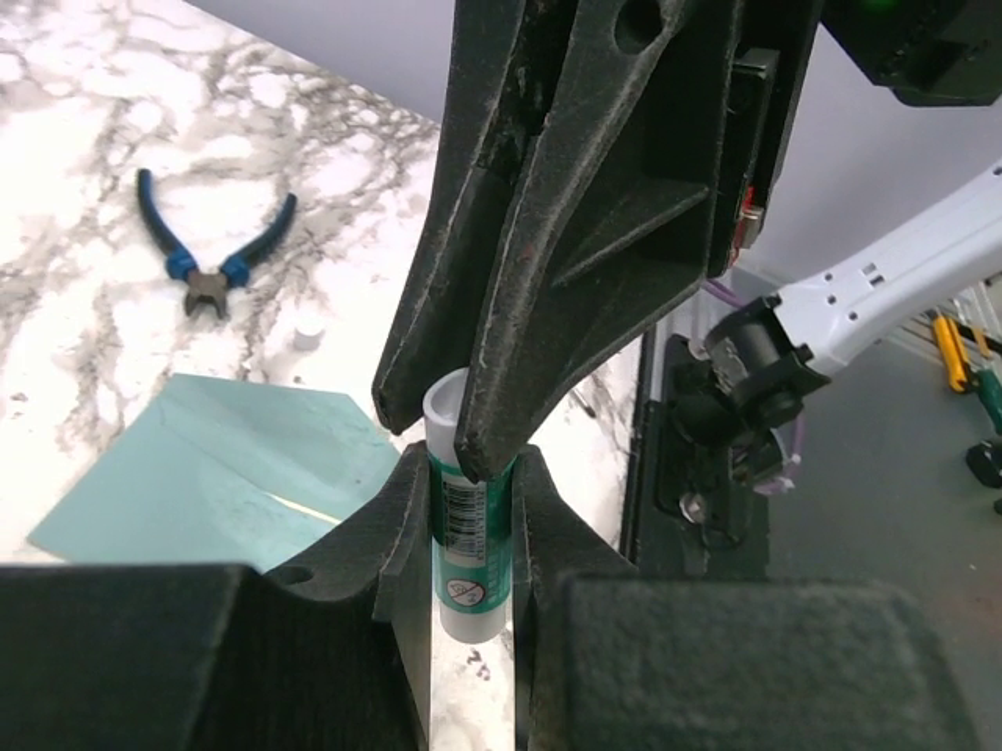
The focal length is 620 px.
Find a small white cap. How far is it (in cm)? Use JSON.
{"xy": [307, 337], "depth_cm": 45.7}
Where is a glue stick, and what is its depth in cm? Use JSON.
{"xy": [472, 512], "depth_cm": 12.9}
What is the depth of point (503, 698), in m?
0.391
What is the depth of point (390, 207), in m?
0.585
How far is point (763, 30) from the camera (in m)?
0.124
